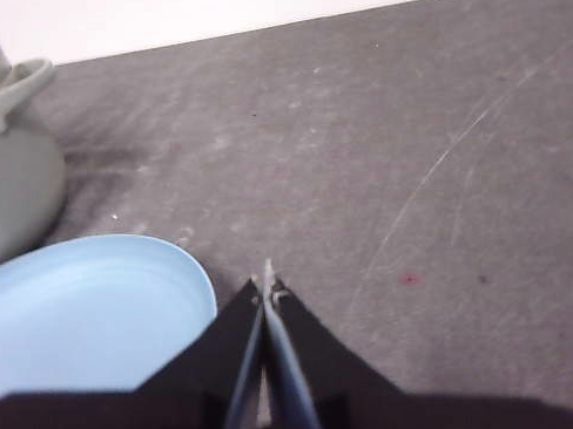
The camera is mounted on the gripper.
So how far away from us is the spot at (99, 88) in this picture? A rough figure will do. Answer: Approximately 0.68 m
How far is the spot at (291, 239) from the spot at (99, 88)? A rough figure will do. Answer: Approximately 0.46 m
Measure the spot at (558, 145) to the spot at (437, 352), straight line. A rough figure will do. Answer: Approximately 0.19 m
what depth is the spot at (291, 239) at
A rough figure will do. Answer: Approximately 0.35 m
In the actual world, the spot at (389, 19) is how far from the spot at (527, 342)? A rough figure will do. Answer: Approximately 0.51 m
